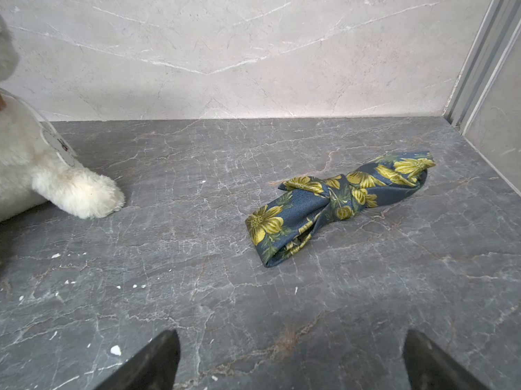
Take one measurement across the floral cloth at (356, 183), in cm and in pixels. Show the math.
True size ≈ 18.3 cm
Opposite edges: (251, 238), (416, 152)
Size in the image = √((416 - 251)² + (238 - 152)²) = 186 px
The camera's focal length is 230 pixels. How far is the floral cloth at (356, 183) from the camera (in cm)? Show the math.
Depth = focal length · true size / size in the image = 230 · 18.3 / 186 = 22.6 cm
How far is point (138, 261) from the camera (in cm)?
21.2
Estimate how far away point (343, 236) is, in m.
0.23
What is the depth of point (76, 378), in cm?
15.3
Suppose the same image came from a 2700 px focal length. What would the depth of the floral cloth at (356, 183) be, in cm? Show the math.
Depth = focal length · true size / size in the image = 2700 · 18.3 / 186 = 265.6 cm
